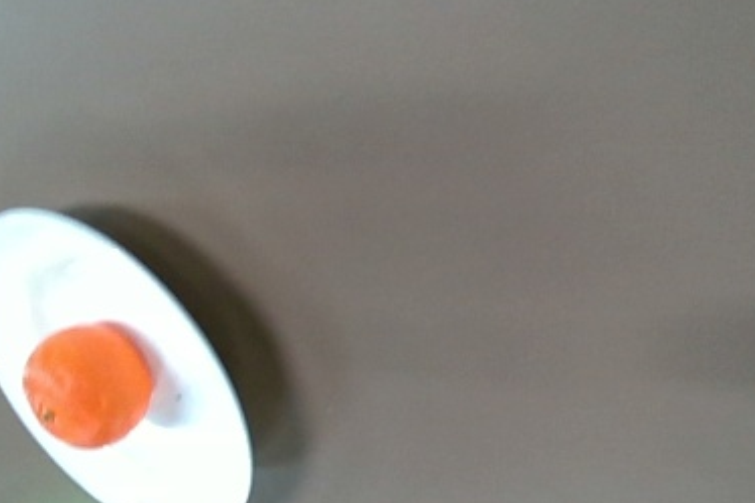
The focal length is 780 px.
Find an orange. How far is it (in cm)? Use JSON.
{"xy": [85, 380], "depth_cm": 44.2}
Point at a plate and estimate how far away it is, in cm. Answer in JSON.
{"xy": [45, 273], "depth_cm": 47.4}
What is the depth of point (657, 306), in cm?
29.5
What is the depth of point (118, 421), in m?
0.46
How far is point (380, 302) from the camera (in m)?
0.36
